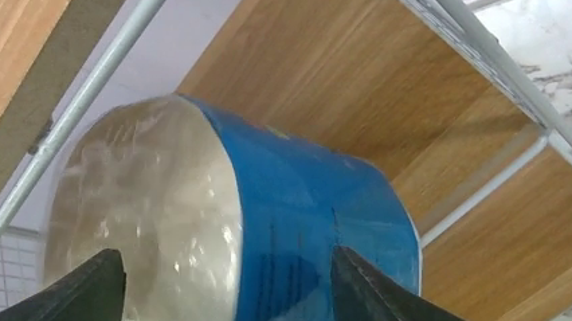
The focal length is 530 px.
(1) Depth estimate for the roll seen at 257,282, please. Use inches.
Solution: 5
